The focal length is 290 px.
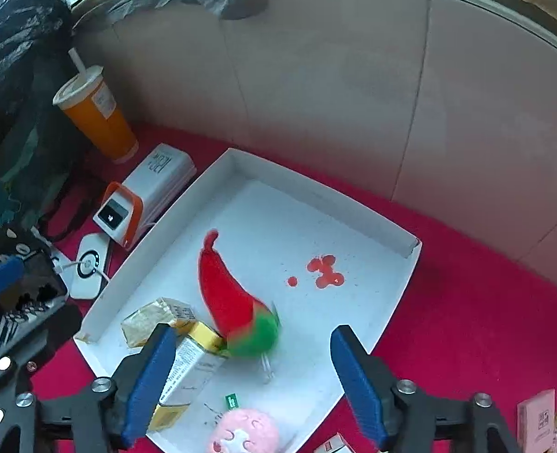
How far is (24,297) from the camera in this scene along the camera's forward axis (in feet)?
0.96

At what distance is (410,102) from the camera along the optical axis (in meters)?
0.22

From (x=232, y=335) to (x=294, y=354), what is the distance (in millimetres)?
67

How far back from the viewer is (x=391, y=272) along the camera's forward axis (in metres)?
0.28

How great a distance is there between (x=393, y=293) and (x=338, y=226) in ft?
0.32

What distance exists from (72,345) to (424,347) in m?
0.42

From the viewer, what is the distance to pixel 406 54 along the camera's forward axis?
0.18 m

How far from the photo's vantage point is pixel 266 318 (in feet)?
0.77

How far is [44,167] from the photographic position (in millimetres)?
391

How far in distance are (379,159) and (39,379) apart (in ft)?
1.76

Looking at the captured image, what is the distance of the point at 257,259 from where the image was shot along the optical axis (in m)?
0.31

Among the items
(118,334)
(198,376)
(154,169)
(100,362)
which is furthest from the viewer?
(154,169)

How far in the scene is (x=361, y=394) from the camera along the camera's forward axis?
0.08m

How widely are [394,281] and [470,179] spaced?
0.13 metres

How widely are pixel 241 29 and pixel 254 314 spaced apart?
27.4cm

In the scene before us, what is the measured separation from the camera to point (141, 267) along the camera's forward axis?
301 millimetres

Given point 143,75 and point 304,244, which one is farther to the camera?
point 143,75

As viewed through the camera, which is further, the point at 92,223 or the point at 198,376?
the point at 92,223

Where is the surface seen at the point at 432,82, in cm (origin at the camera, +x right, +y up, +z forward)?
(13.0, 12.1, 19.0)

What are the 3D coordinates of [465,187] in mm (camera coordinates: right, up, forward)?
(196, 45, 250)

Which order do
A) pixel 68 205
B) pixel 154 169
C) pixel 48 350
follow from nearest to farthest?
1. pixel 48 350
2. pixel 154 169
3. pixel 68 205

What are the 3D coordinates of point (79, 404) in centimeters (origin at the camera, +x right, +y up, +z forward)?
(-5.6, -4.9, 5.4)

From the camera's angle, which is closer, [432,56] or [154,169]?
[432,56]
